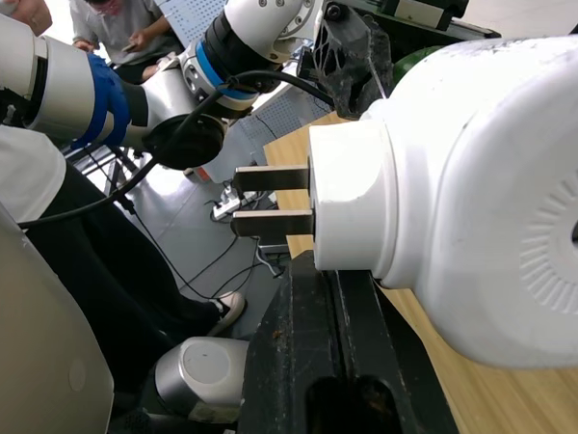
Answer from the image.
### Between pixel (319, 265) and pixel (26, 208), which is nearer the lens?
pixel (319, 265)

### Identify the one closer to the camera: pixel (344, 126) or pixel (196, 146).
Pixel (344, 126), I think.

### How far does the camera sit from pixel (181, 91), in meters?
That's 0.302 meters.

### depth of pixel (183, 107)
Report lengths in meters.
0.301 meters, roughly.

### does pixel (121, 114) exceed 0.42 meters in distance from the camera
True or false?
false

